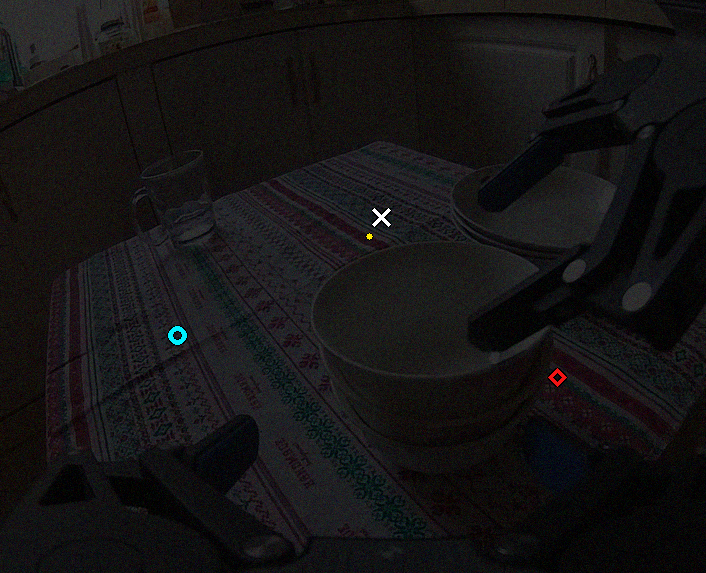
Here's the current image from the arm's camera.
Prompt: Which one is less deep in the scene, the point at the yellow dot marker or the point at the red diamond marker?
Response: the point at the red diamond marker

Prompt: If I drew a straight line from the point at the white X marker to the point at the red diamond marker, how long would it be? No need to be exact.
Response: 275 mm

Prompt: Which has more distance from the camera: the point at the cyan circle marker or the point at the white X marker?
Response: the point at the white X marker

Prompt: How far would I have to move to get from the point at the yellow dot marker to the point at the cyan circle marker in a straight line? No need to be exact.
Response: 207 mm

